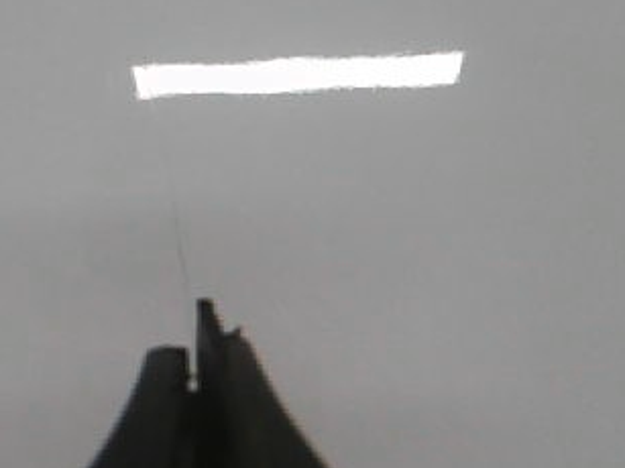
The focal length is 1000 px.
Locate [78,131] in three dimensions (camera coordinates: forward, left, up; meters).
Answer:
(0.314, 0.075, 0.033)

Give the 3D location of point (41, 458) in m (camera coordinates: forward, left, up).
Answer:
(0.324, 0.087, -0.073)

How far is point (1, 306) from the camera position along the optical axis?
0.32 metres

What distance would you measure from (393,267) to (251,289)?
0.150 ft

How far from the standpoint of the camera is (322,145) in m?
0.32

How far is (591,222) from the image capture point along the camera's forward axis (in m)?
0.33

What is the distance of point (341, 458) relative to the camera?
33.2cm

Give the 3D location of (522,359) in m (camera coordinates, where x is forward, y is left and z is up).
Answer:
(0.334, -0.065, -0.039)

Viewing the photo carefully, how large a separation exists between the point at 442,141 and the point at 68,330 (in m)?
0.13

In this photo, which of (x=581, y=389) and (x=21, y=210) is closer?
(x=21, y=210)

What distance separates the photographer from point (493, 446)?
336 millimetres

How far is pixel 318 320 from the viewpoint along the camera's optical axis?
32.7 cm

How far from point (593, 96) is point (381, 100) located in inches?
2.60

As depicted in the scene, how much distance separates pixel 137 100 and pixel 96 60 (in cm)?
1.9

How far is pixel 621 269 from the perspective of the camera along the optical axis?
0.34 m

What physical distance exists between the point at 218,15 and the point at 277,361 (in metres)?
0.11

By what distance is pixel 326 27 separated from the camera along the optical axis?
1.044 ft

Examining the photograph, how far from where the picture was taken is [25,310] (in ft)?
1.04

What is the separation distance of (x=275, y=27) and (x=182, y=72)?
33mm
